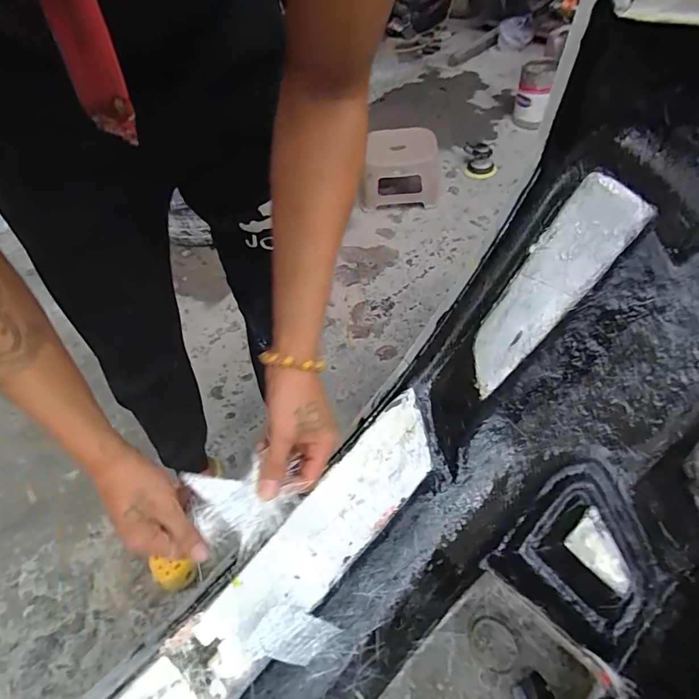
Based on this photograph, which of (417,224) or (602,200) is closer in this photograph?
(602,200)

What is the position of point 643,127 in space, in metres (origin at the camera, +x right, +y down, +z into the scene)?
(0.410, -0.310, 0.615)

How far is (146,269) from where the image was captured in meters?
0.629

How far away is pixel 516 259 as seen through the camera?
726mm

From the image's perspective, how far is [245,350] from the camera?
1.221 meters

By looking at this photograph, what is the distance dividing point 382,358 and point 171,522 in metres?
0.824

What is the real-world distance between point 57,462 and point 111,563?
0.300 metres

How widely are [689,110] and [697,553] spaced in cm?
57.6

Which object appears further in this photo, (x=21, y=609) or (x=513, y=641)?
(x=21, y=609)

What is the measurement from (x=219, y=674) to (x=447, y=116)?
2.192 metres

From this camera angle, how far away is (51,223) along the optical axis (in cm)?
53.7

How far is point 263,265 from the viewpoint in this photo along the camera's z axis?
61.8 cm

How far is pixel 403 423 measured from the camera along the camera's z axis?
0.683 metres

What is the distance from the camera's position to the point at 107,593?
89.1 centimetres

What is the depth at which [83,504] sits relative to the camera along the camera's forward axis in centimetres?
100.4

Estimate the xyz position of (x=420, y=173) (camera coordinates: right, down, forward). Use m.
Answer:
(0.237, -0.589, 1.474)

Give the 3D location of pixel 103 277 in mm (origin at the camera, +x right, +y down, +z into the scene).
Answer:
(-334, -98, 598)

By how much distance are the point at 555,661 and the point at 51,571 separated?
39.31 inches

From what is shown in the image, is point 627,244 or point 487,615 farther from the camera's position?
point 487,615

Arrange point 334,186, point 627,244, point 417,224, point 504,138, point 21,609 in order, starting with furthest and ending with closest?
point 504,138
point 417,224
point 21,609
point 627,244
point 334,186

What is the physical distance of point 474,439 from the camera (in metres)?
0.714

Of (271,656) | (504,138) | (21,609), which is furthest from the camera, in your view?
(504,138)

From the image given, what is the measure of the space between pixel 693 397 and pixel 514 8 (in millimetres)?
2426
